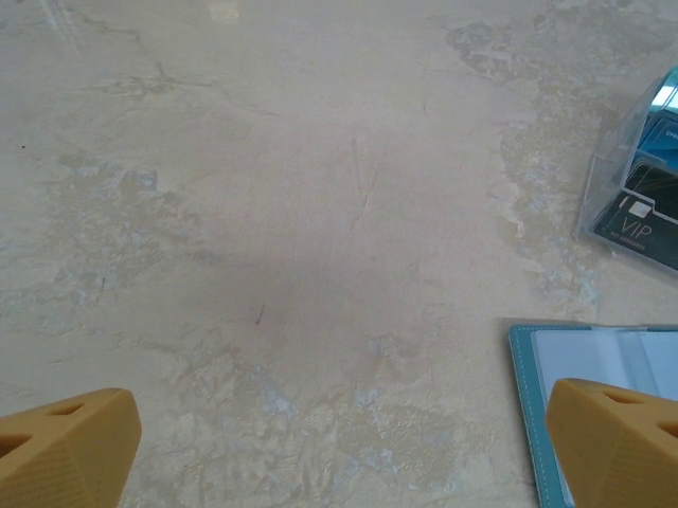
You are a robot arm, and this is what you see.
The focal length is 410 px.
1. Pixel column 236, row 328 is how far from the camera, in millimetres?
253 millimetres
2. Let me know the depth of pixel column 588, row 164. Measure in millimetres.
340 millimetres
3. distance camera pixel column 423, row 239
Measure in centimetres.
29.3 centimetres
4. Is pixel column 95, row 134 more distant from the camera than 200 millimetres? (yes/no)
yes
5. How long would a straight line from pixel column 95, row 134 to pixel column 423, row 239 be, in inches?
10.1 inches
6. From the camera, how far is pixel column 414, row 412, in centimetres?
24.0 centimetres
